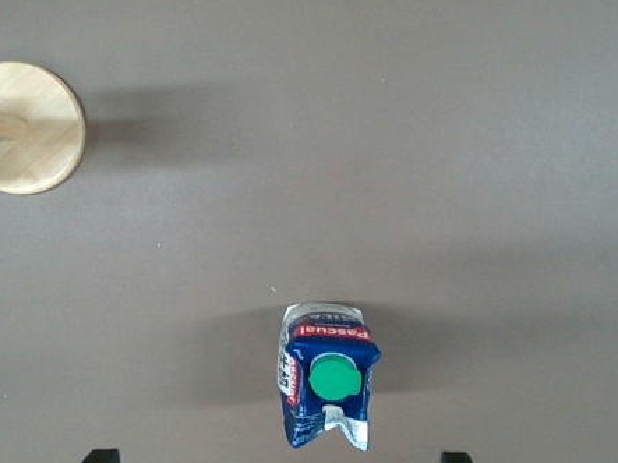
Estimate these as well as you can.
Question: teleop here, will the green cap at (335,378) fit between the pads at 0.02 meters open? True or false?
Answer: False.

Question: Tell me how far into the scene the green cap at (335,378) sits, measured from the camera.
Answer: 371 millimeters.

